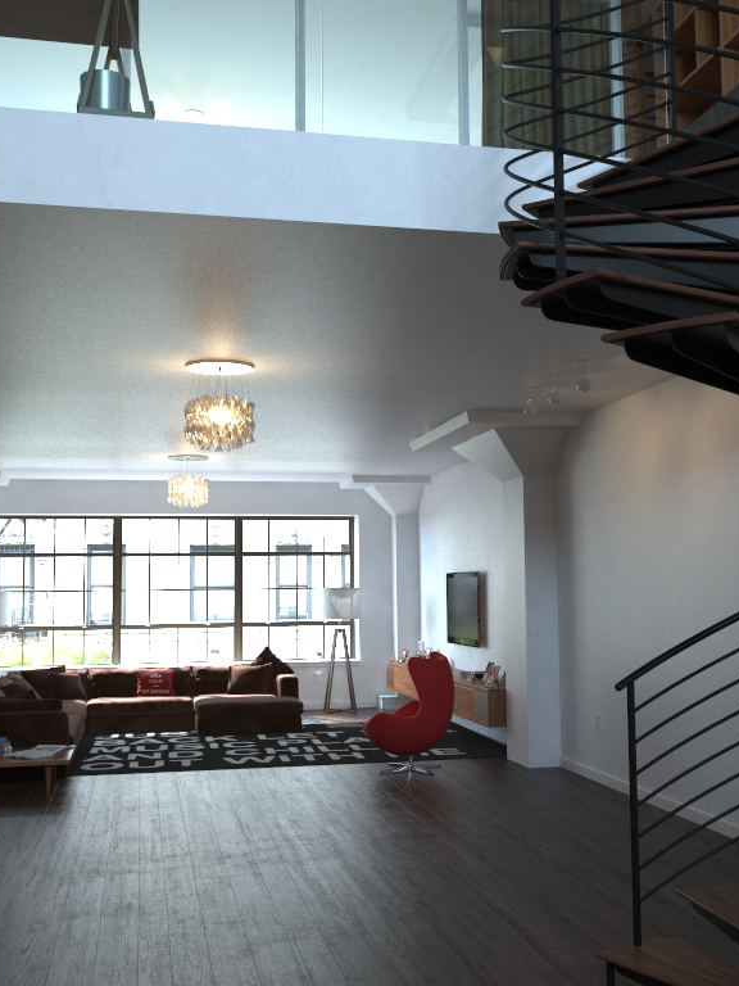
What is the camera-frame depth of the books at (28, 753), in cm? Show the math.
Edge pixels: (2, 755), (61, 751)
Actual span across the line of sight ≈ 47.1 cm
Span in pixels = √((61 - 2)² + (755 - 751)²) = 59 px
Focal length ≈ 1140 px
Depth = focal length · actual span / span in pixels = 1140 · 47.1 / 59 = 910.1 cm
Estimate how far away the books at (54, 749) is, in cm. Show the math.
Edge pixels: (34, 748), (74, 748)
Actual span across the line of sight ≈ 32.7 cm
Span in pixels = 74 - 34 = 40 px
Depth = focal length · actual span / span in pixels = 1140 · 32.7 / 40 = 932.0 cm
